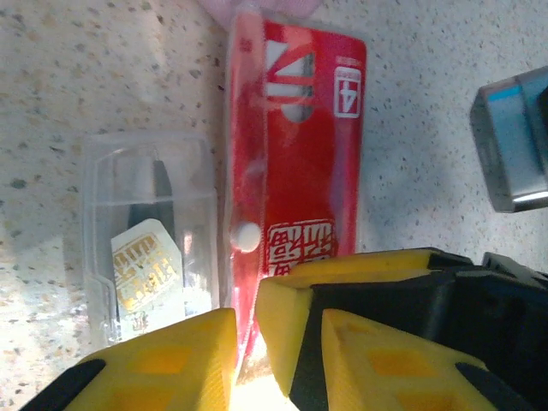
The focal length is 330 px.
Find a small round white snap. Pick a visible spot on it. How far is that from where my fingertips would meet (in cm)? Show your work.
Where the fingertips would meet: pixel (278, 327), depth ≈ 9.3 cm
Small round white snap: pixel (247, 235), depth ≈ 14.0 cm
Ahead = object depth − fingertip depth = 14.0 − 9.3 = 4.7 cm
Right of the fingertips ≈ -1.3 cm
Down from the fingertips ≈ -2.1 cm
Total distance = √(ahead² + right² + down²) = √(4.7² + (-1.3)² + (-2.1)²) = 5.3 cm
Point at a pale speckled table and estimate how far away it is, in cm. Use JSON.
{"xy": [68, 94], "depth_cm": 10.8}
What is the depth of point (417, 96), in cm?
19.2
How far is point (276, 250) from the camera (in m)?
0.151
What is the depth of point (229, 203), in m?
0.139
